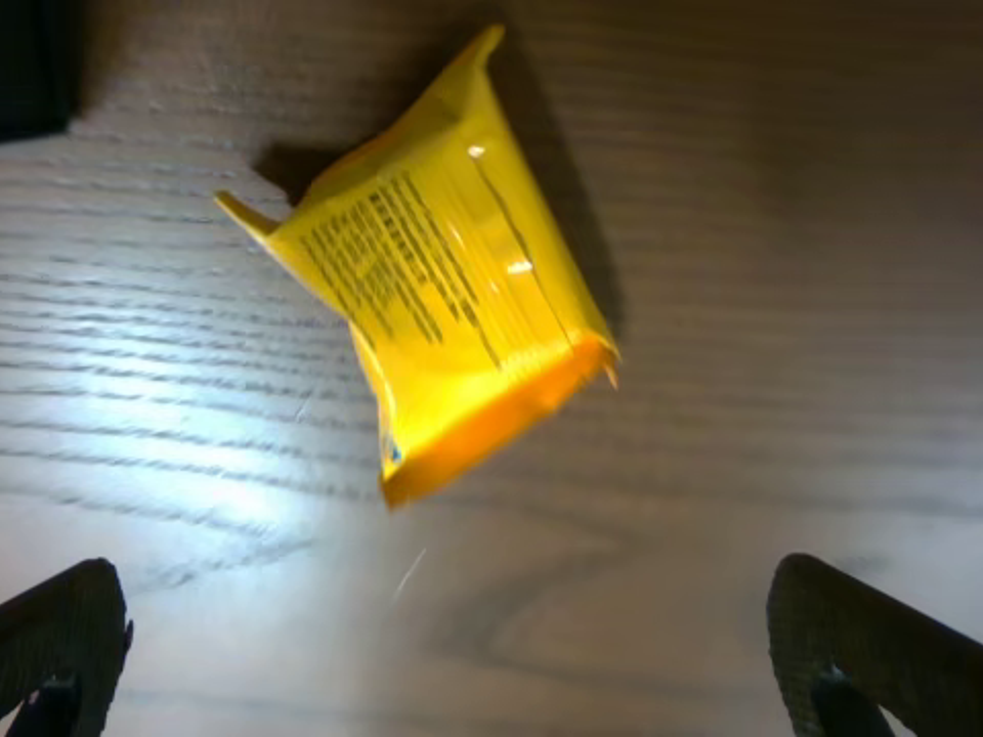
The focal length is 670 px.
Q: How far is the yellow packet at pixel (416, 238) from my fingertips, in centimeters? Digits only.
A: 6.0
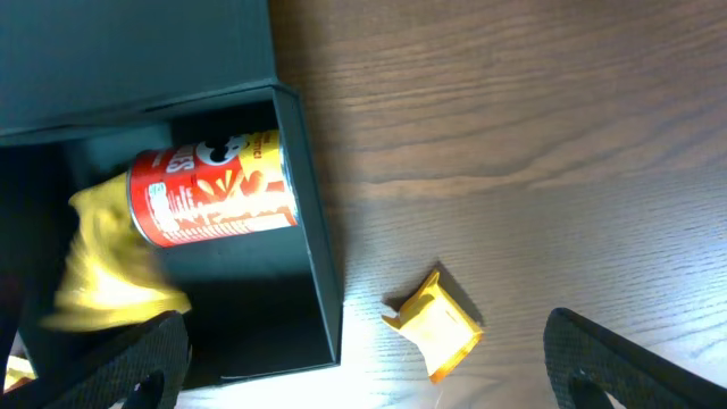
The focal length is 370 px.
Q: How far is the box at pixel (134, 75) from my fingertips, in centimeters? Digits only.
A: 20.1
